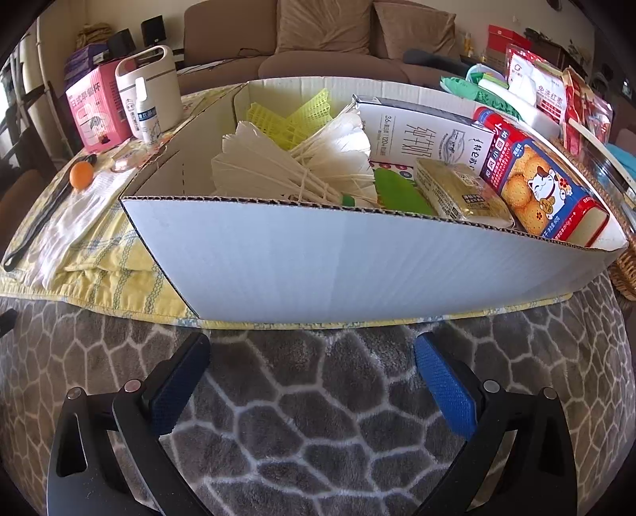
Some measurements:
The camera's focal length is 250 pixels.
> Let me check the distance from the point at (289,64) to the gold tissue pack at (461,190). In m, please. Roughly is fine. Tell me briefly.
roughly 1.02m
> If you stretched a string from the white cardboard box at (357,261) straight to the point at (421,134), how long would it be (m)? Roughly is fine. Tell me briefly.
Around 0.17m.
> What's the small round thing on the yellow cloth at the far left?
It's a small orange ball-like object, possibly a fruit.
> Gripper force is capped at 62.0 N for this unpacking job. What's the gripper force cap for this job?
The gripper force is capped at 62.0 N.
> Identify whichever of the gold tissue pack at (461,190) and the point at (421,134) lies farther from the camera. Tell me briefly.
The point at (421,134) is the farther one.
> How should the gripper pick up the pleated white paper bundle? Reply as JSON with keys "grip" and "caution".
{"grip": "light pinch where the folds gather", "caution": "squeezing hard could crush or tear the paper"}
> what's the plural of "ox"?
oxen
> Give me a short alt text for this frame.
Gripper facing an open box of household items
